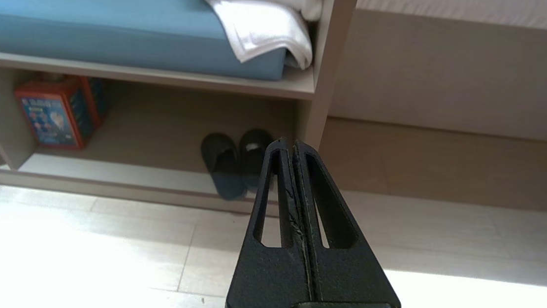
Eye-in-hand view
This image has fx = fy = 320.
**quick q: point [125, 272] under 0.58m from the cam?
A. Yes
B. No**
B. No

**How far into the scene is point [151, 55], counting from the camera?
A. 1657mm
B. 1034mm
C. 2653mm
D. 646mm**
D. 646mm

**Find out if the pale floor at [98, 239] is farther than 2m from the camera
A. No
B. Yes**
A. No

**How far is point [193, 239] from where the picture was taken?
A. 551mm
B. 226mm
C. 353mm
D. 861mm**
D. 861mm

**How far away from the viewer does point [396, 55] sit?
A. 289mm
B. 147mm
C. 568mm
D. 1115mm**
D. 1115mm

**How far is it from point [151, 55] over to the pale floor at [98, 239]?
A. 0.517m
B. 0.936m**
A. 0.517m

